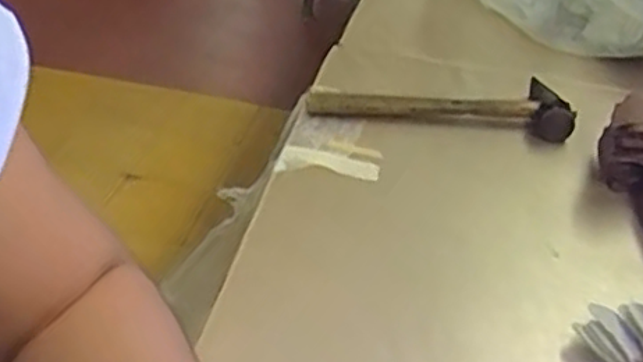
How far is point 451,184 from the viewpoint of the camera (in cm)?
68.2

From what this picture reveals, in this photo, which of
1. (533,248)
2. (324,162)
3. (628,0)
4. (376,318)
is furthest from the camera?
(628,0)

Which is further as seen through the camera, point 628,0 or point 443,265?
point 628,0

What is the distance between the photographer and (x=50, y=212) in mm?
338

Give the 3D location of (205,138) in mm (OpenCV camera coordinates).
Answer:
(-297, -109, 2167)

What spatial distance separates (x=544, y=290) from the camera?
572mm

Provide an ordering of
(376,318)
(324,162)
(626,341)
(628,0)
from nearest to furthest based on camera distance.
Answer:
(626,341) → (376,318) → (324,162) → (628,0)

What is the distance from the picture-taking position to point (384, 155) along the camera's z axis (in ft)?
2.296

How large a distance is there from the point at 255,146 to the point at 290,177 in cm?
141.9

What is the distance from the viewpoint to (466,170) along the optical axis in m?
0.703

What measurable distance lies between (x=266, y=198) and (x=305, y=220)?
0.040 metres

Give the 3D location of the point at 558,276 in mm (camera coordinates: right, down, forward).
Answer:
(173, 70, 585)

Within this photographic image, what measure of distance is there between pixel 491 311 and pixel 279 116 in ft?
5.096

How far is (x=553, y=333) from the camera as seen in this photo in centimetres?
53.6

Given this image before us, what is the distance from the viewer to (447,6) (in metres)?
1.008

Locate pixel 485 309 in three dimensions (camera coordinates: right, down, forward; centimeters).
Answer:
(11.4, 9.0, 56.3)

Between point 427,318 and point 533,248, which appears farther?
point 533,248

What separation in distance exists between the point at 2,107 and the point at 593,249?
1.478ft

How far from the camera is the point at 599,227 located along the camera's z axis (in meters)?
0.639

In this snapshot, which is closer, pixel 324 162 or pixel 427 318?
pixel 427 318

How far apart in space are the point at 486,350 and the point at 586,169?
25.2 centimetres

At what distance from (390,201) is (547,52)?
32.9 centimetres

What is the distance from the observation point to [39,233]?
0.334 m
